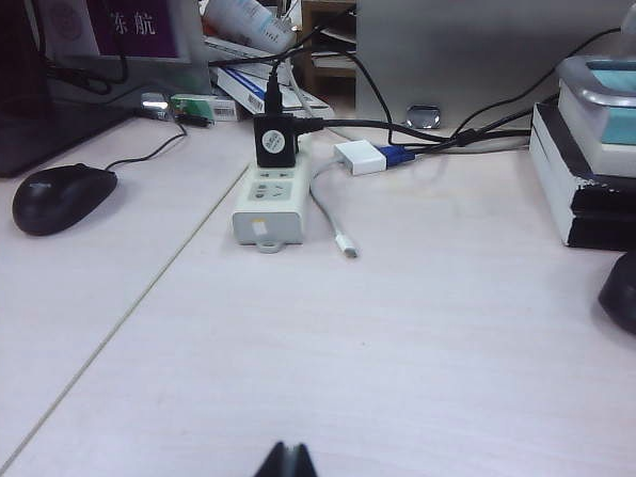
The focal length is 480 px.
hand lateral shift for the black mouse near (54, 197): 13.9cm to the left
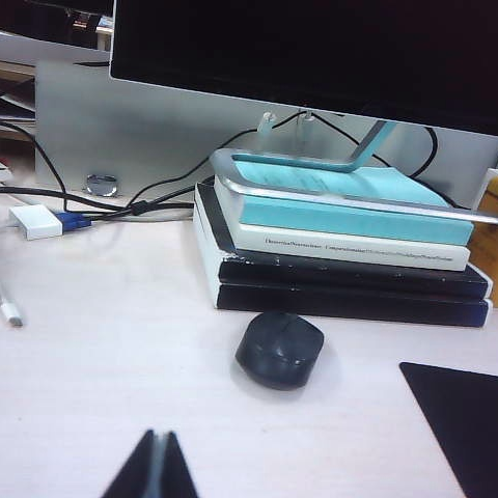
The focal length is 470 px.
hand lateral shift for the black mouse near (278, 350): 4.4cm to the right
